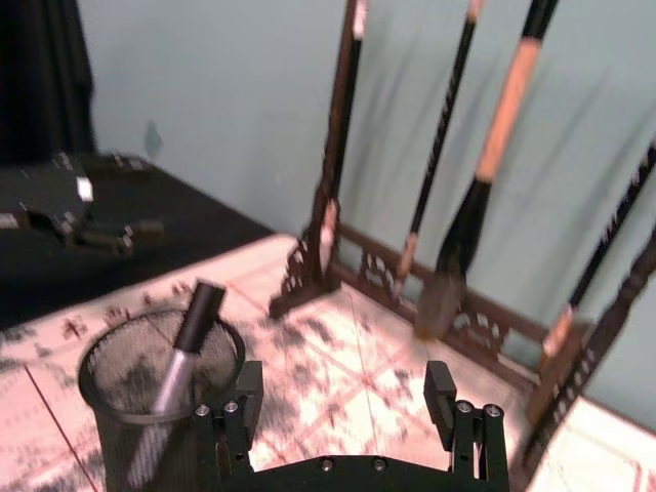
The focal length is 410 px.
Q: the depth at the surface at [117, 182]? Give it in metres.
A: 0.679 metres
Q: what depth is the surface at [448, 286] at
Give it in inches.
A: 11.6 inches
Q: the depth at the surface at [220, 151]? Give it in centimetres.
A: 64.4 centimetres
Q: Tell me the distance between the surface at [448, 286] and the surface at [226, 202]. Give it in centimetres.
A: 46.3 centimetres
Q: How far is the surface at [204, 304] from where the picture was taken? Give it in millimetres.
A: 248 millimetres
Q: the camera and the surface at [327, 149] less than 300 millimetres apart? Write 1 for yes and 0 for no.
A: 0
